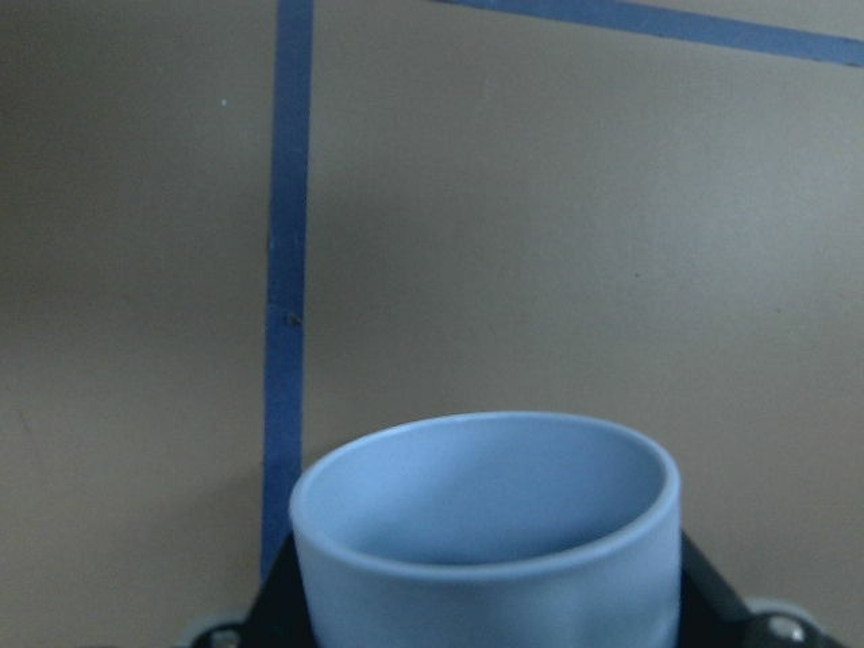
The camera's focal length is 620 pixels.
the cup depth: 6.7 inches
